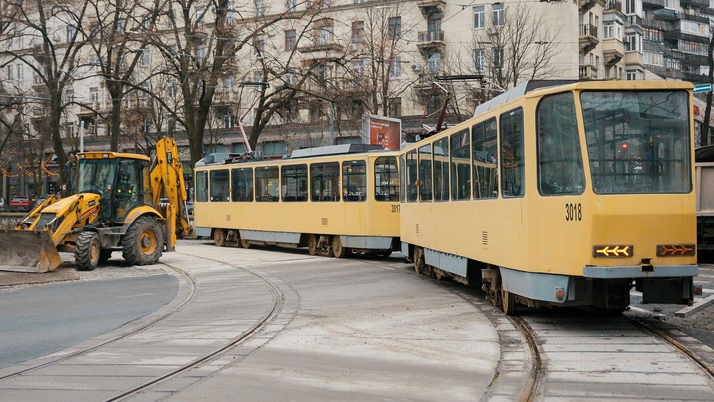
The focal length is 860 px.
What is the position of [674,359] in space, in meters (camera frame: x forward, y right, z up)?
(8.47, 3.09, -1.54)

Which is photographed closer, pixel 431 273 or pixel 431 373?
pixel 431 373

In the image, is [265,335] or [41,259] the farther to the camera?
[41,259]

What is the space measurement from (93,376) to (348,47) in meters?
29.3

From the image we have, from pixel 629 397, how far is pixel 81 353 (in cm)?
559

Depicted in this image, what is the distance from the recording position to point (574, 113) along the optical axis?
10.0 metres

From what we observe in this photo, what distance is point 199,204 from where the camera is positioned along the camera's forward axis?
31.1 meters

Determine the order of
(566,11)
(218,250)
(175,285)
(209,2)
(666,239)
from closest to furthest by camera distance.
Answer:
1. (666,239)
2. (175,285)
3. (218,250)
4. (209,2)
5. (566,11)

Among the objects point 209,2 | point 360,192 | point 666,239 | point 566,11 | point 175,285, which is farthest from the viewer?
point 566,11

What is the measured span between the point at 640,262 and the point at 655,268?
0.62ft

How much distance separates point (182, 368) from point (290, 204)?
17.7m

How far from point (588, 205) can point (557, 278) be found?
961 mm

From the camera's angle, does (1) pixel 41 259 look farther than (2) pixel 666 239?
Yes

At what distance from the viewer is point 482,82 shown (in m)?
29.4

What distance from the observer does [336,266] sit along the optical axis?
2108 cm

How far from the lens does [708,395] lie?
22.7ft

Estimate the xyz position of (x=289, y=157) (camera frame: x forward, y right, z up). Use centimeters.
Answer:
(2659, -211, 135)

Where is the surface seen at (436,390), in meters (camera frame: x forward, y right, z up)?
(7.12, 0.66, -1.57)

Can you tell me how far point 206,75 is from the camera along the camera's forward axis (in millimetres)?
33721

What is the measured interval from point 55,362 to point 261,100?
91.5 feet

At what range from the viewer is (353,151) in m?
23.5

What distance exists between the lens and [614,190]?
975 cm

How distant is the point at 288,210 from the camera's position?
85.0 feet
